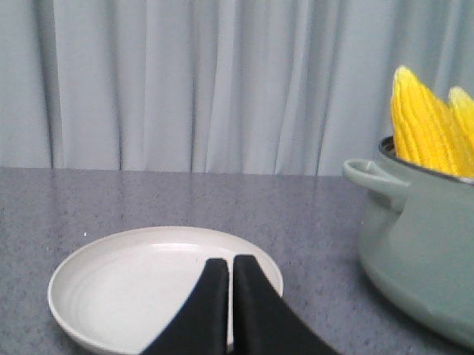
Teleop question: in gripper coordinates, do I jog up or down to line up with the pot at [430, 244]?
down
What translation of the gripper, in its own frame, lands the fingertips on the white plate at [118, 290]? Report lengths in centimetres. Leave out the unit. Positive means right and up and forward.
(-9.3, -15.1, 20.4)
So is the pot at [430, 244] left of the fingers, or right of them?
right
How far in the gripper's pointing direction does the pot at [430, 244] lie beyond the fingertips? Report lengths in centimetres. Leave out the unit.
16.8
